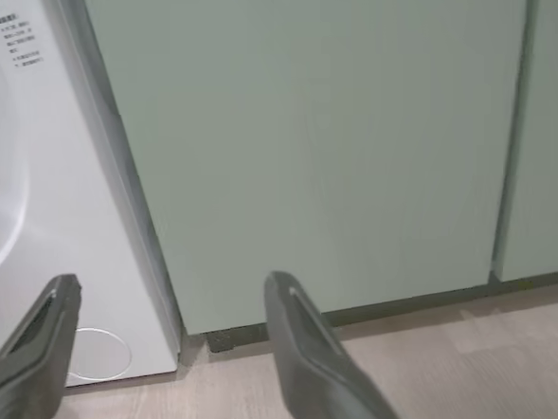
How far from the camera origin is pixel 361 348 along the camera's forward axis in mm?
743

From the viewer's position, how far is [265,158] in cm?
55.2

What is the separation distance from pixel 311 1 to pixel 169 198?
25.5cm

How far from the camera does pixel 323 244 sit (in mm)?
627

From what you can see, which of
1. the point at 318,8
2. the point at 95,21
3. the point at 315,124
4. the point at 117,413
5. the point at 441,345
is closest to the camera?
the point at 95,21

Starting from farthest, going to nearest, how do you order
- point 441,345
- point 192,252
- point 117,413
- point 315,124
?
point 441,345 → point 117,413 → point 192,252 → point 315,124

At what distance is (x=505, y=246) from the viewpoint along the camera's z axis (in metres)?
0.681

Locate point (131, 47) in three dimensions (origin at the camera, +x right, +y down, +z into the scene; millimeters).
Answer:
(-148, -165, 465)

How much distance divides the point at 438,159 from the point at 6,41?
490 millimetres

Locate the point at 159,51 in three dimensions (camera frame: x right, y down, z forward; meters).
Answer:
(-0.121, -0.162, 0.473)

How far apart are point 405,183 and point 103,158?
1.179 feet

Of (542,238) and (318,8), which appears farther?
(542,238)

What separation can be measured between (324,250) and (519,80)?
280 millimetres

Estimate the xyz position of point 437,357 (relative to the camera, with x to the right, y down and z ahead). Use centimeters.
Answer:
(22.5, 21.6, 71.4)

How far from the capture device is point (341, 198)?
597 millimetres

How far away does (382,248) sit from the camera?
647 mm

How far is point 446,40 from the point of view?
530mm

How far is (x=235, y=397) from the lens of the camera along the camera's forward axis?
673 millimetres

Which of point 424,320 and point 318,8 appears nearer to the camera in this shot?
point 318,8

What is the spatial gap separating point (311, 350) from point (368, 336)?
0.716 m

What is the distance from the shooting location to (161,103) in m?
0.497

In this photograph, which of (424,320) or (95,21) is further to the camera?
(424,320)

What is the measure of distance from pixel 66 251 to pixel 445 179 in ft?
1.548
